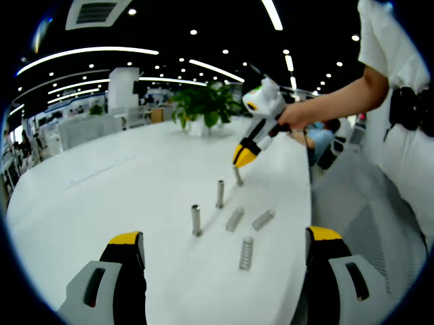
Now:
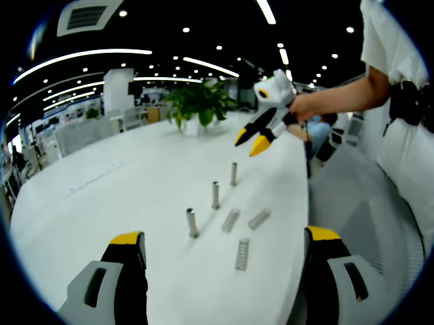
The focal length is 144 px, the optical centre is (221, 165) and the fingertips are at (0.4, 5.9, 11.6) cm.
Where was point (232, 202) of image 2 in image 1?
[237, 201]
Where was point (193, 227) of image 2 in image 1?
[197, 224]
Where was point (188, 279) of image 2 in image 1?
[189, 278]
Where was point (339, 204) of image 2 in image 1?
[341, 207]
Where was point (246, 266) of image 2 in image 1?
[250, 266]
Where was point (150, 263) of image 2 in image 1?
[149, 262]
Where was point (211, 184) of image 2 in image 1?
[216, 182]
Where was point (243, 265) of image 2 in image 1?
[246, 264]
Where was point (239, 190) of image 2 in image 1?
[243, 190]
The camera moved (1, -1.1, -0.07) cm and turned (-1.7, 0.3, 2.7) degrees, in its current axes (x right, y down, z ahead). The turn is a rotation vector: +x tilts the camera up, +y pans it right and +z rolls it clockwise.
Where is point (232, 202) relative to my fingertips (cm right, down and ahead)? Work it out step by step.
Same point in image 1: (237, 201)
Lens distortion: small
Without the rotation = (237, 201) rotated by (1.7, -0.3, -2.7) degrees = (238, 196)
Disparity in x = 238 − 232 = 6 px, too small to triangulate
Depth by eye ≈ 29.5 cm
Right of the camera = (x − centre x) × depth ÷ focal length = (232 − 221) × 29.5 ÷ 144 = 2.3 cm
Down from the camera = (y − centre y) × depth ÷ focal length = (202 − 165) × 29.5 ÷ 144 = 7.6 cm
Offset = (right, down, depth) − fingertips = (2.3, 7.6, 29.5) − (0.4, 5.9, 11.6) = (1.9, 1.7, 17.9) cm
Between the fingers? no
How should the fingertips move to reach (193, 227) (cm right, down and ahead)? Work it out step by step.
Same point in image 1: (197, 224)
Lens distortion: small
Without the rotation = (197, 224) rotated by (1.7, -0.3, -2.7) degrees = (199, 220)
Disparity in y = 220 − 227 = -7 px, too small to triangulate
Depth by eye ≈ 20.1 cm
Right of the camera ≈ -4.3 cm
Down from the camera ≈ 9.4 cm
Offset = (right, down, depth) − fingertips = (-4.3, 9.4, 20.1) − (0.4, 5.9, 11.6) = (-4.7, 3.5, 8.5) cm
Between the fingers? no
